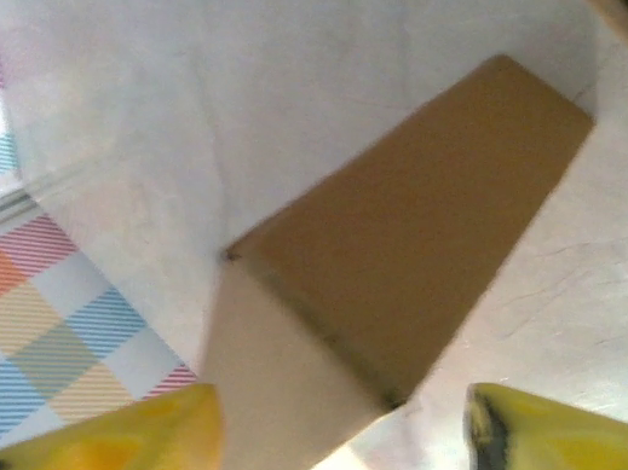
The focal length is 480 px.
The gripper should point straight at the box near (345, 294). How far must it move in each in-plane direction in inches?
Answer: right: 0.0 inches / up: 0.5 inches
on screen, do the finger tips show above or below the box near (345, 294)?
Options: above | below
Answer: below
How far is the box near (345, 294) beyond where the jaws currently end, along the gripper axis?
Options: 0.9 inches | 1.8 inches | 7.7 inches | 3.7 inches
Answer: 0.9 inches
